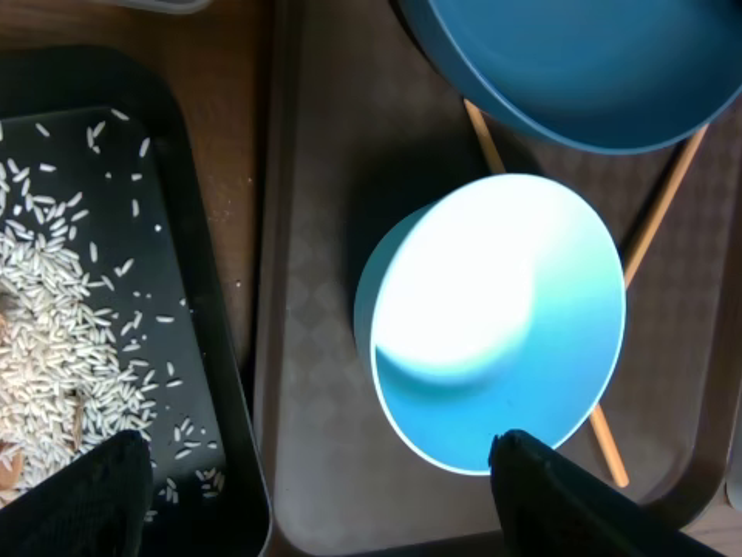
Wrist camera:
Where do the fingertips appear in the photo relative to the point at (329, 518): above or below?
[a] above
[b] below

[a]

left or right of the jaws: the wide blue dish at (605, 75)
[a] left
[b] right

[b]

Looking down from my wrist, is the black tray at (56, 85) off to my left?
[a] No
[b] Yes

[b]

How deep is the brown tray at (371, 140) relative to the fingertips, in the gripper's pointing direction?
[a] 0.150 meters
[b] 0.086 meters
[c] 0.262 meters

[a]

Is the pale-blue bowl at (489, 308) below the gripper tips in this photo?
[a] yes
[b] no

[b]

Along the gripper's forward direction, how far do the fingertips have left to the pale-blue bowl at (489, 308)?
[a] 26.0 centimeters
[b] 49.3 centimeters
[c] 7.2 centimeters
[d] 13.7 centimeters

[d]

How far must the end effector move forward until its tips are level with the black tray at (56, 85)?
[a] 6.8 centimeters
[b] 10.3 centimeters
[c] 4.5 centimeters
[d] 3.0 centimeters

[b]

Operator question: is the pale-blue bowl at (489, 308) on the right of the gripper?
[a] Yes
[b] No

[a]

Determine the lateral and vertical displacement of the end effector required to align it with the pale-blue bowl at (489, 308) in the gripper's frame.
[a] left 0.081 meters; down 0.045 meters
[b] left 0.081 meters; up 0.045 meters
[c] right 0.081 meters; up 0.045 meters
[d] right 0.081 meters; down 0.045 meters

[d]

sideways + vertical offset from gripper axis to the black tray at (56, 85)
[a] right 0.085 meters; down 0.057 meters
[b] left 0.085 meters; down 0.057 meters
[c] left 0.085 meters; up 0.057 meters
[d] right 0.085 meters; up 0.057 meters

[c]

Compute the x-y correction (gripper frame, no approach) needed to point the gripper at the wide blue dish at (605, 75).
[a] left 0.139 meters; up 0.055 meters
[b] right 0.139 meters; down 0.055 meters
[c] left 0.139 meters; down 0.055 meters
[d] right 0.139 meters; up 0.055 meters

[d]

